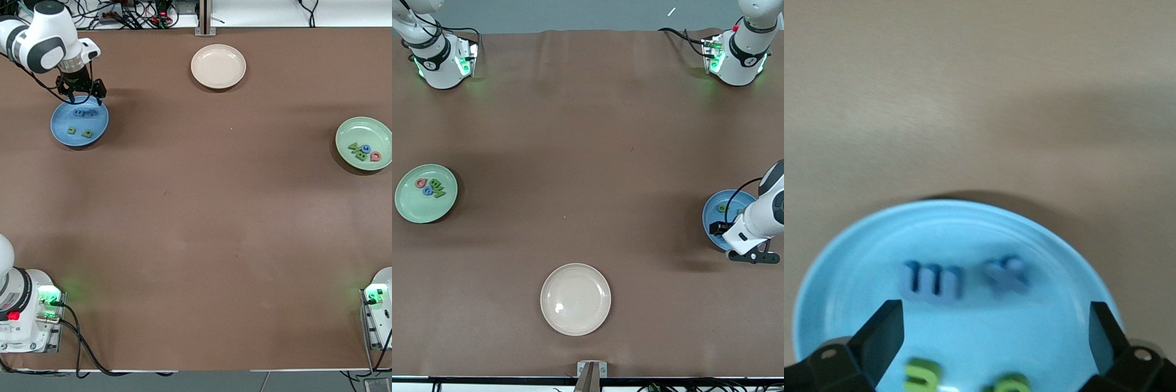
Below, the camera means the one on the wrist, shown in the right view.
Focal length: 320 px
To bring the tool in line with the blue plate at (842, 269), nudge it left.
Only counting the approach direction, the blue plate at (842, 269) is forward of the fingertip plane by 31mm.
